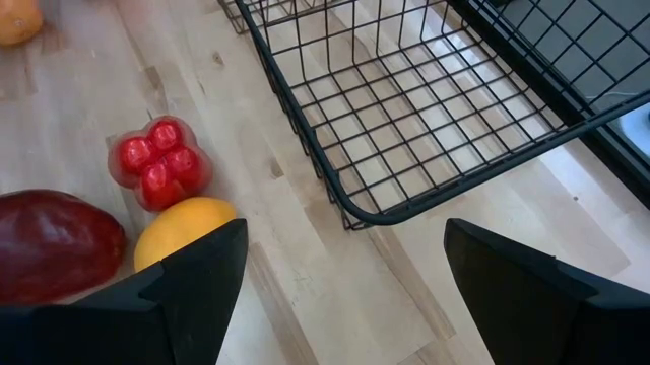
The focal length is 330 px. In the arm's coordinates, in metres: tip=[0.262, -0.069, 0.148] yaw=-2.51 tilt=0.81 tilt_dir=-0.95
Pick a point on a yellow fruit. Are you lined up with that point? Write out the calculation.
Yellow fruit: pixel (199, 214)
Going straight down, the gripper lands at: (336, 295)
Gap right in the image ≈ -0.094 m
Gap up in the image ≈ 0.045 m
Image right, in the arm's axes = (cos(yaw), sin(yaw)) = (cos(-2.51), sin(-2.51)) = (-0.807, -0.590)
Image up, in the arm's axes = (-sin(yaw), cos(yaw)) = (0.590, -0.807)
Move = gap right × image right + gap up × image up = -0.094 × (-0.807, -0.590) + 0.045 × (0.590, -0.807) = (0.102, 0.019) m
New position = tip + move = (0.262, -0.069) + (0.102, 0.019) = (0.364, -0.050) m
Length of the move = √(0.102² + 0.019²) = 0.104 m
Lined up (within 0.02 m)? 0.104 ≥ 0.02, so no
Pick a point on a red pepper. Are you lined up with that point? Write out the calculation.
Red pepper: pixel (158, 162)
Going straight down, the gripper lands at: (336, 295)
Gap right in the image ≈ -0.120 m
Gap up in the image ≈ 0.074 m
Image right, in the arm's axes = (cos(yaw), sin(yaw)) = (cos(-2.51), sin(-2.51)) = (-0.807, -0.590)
Image up, in the arm's axes = (-sin(yaw), cos(yaw)) = (0.590, -0.807)
Move = gap right × image right + gap up × image up = -0.120 × (-0.807, -0.590) + 0.074 × (0.590, -0.807) = (0.141, 0.011) m
New position = tip + move = (0.262, -0.069) + (0.141, 0.011) = (0.403, -0.058) m
Length of the move = √(0.141² + 0.011²) = 0.141 m
Lined up (within 0.02 m)? 0.141 ≥ 0.02, so no
